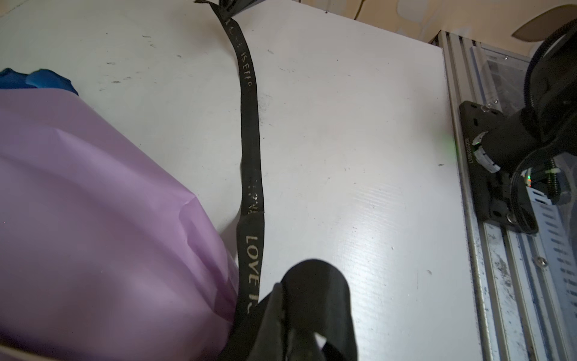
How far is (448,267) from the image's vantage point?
0.729ft

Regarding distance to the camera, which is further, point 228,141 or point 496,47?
point 496,47

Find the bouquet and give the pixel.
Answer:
[93, 218]

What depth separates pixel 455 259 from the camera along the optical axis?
22.7cm

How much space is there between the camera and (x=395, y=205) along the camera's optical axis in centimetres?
24.6

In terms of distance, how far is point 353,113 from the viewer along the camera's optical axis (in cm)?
30.1

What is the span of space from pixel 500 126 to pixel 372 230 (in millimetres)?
211

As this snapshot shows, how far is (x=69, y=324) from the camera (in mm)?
92

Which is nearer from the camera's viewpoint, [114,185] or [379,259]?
[114,185]

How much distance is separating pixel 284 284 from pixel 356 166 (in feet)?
0.69

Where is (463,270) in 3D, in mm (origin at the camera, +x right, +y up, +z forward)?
(195, -94, 223)

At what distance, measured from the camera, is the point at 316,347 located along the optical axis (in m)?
0.06

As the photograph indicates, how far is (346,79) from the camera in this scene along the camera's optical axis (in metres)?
0.33

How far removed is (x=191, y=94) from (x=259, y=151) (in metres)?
0.13

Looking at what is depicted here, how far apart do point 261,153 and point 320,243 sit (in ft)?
0.40

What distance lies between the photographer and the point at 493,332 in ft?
0.65

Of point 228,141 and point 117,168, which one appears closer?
point 117,168

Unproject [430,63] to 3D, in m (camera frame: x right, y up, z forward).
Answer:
(0.272, 0.209, 0.382)
